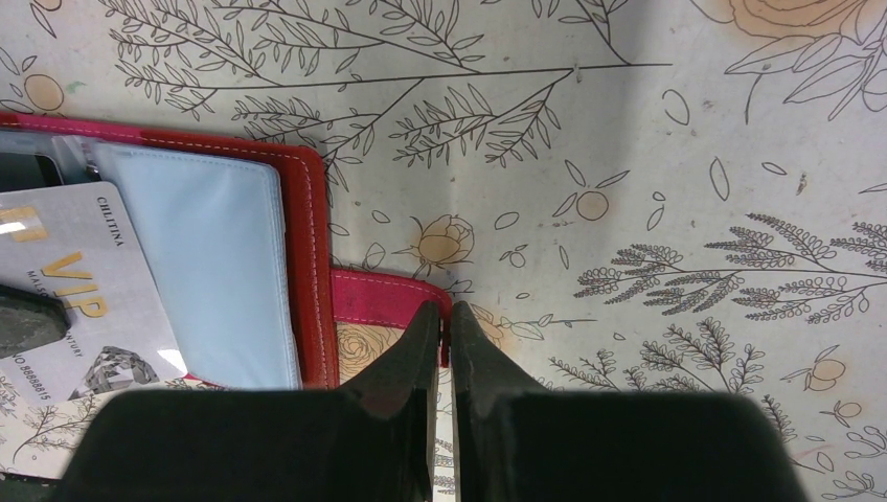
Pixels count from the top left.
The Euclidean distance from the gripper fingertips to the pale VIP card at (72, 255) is 12.4cm.
